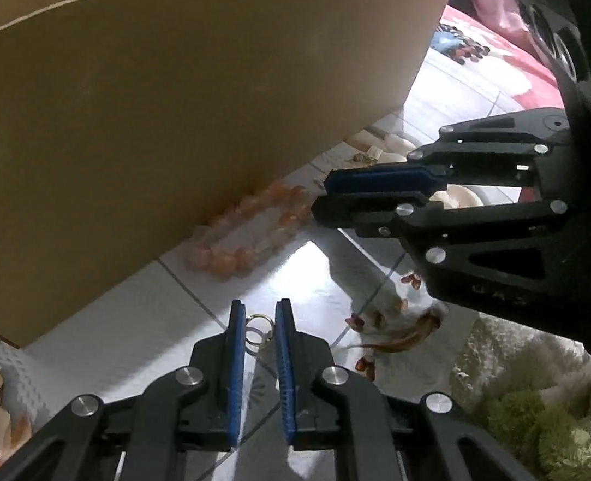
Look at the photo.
Prompt: how far away is the surface at (326,94) from the camera in this shot
Response: That's 14.4cm.

Prompt: From this vantage point, how far off is the surface at (308,202)?
Response: That's 16.7cm.

Prompt: Camera distance of the surface at (400,211)?
Response: Its depth is about 12.6cm.

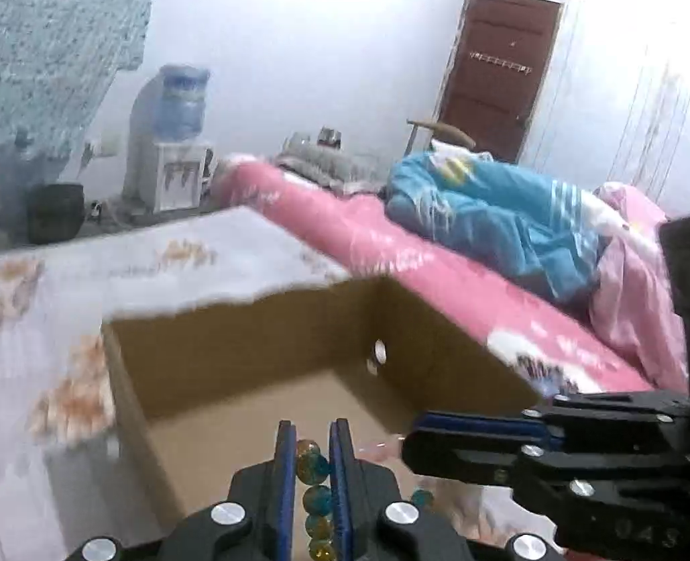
Prompt: how far away is the surface at (277,366) from the camera in this shot
Response: That's 40.5cm.

Prompt: From this vantage point, how far off is the surface at (19,187)?
Response: That's 143.6cm.

Prompt: Camera distance of the surface at (139,337)?
Response: Its depth is about 29.0cm.

